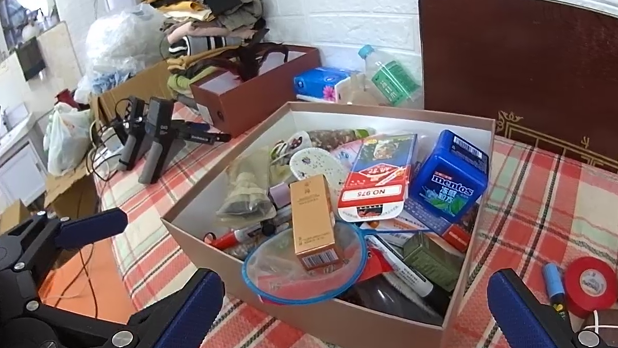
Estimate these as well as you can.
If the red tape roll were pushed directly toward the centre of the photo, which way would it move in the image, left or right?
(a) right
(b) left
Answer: b
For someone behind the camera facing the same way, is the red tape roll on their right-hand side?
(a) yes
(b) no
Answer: a
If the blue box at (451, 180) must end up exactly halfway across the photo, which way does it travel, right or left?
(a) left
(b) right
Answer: a
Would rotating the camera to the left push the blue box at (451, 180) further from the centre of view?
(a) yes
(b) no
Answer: a
